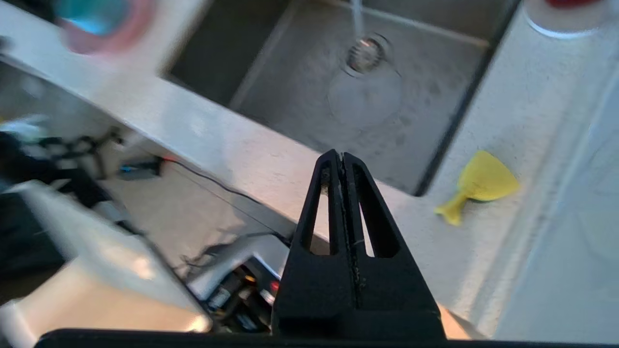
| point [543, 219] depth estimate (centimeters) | 32.8 |
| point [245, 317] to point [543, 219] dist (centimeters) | 97.2 |
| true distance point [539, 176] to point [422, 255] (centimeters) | 16.8 |
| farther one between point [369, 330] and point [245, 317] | point [245, 317] |
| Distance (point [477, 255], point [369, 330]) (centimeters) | 36.9 |
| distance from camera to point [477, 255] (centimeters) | 37.3 |
